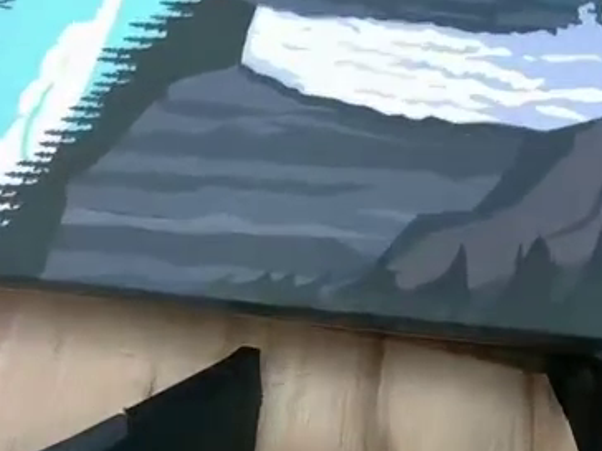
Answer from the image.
Query: The book right of the gripper?
Result: yes
Query: Depth of the book from the viewer?
Result: 4.0in
